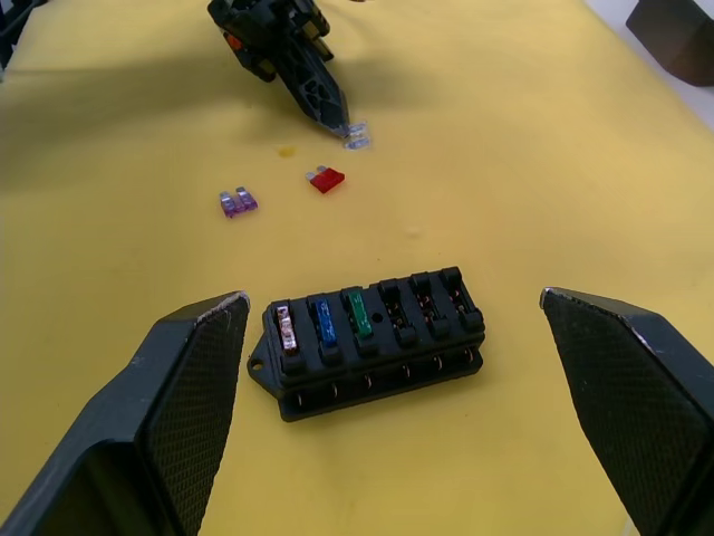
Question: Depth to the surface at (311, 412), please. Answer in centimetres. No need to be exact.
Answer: 19

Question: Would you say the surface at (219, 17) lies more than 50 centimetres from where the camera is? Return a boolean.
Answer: false

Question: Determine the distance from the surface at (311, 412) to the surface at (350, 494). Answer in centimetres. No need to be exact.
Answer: 4

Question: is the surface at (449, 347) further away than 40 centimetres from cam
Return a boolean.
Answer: false

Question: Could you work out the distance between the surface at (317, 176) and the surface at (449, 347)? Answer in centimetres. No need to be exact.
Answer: 14

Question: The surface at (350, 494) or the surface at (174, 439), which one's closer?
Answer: surface at (174, 439)

